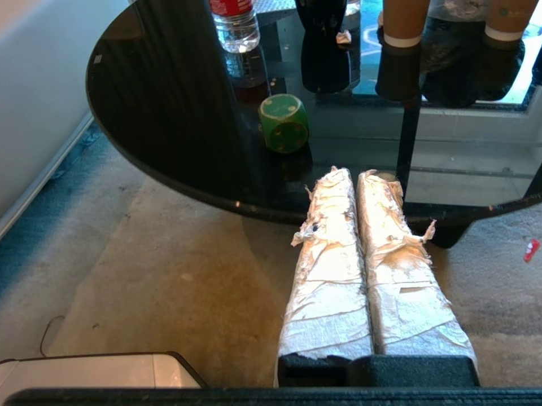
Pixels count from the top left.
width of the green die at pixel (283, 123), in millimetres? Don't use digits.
Fifty-four millimetres
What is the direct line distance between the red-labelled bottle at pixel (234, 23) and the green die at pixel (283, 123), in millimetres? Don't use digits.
Two hundred sixty-two millimetres
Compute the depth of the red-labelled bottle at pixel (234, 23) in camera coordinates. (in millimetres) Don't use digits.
Five hundred fifty-four millimetres
